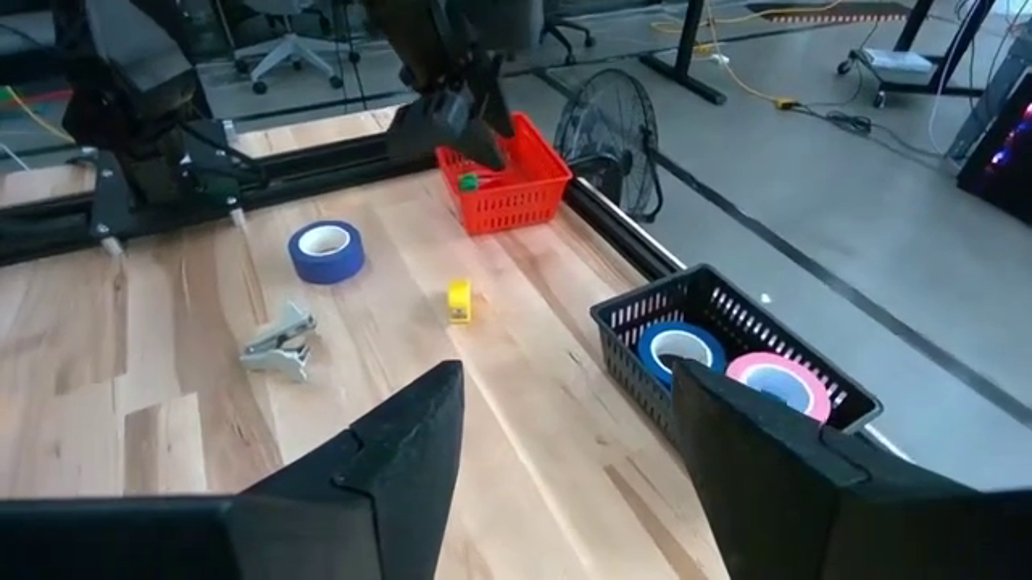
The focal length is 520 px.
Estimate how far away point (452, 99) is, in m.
0.34
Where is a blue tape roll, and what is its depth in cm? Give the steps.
Position in the image: (328, 256)
Edge pixels: (289, 252), (363, 252)
Size in the image = 363 − 289 = 74 px
Real size ≈ 6.2 cm
Depth = focal length × real size ÷ size in the image = 520 × 6.2 ÷ 74 = 43.6 cm
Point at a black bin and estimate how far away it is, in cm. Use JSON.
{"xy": [694, 297], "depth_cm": 40.8}
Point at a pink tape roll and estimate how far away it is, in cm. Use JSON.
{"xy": [765, 371], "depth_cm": 33.1}
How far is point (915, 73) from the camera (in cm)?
297.5
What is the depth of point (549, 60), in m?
3.31
